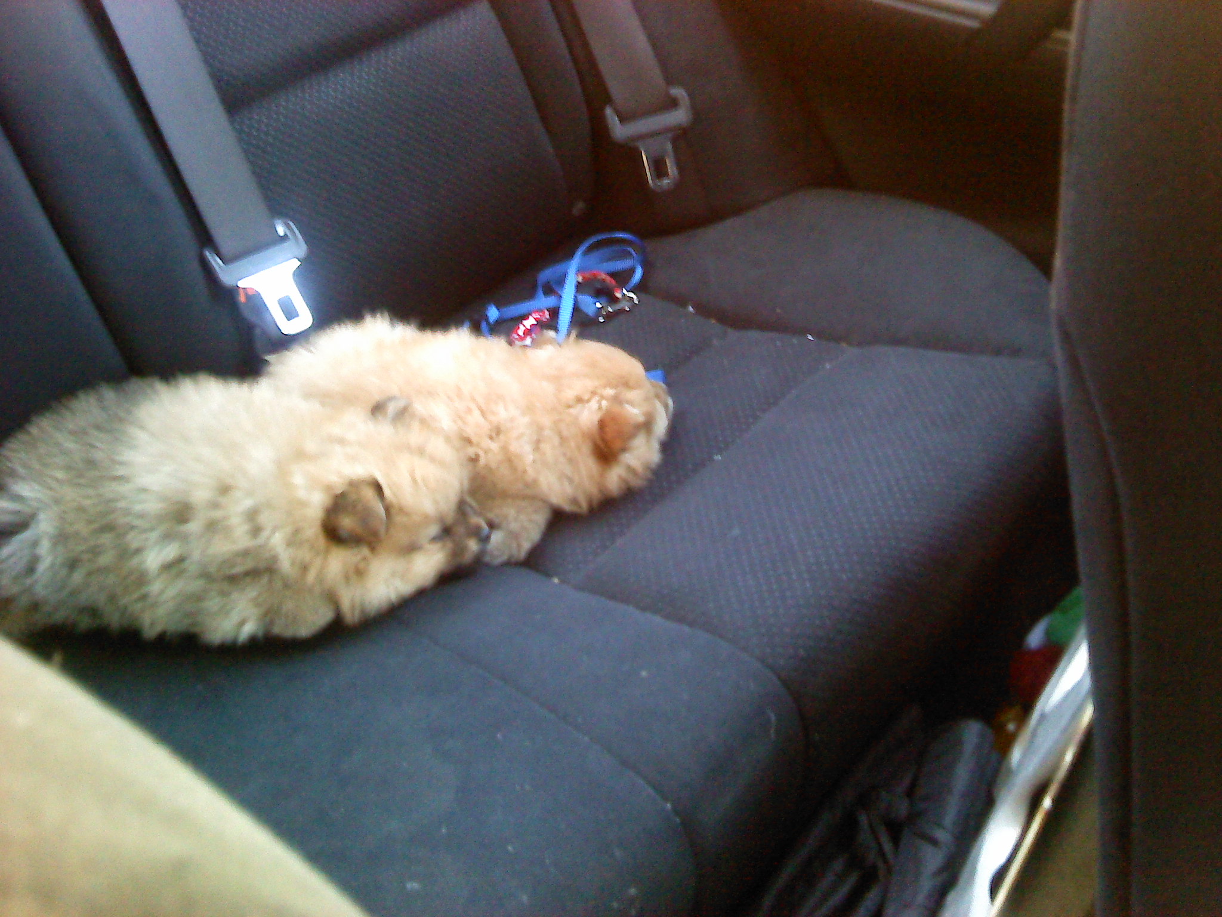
the fluffy tan puppy at (502, 415) len (centimeters): 36
the fluffy tan puppy at (502, 415) distance from viewpoint (centimeters): 119
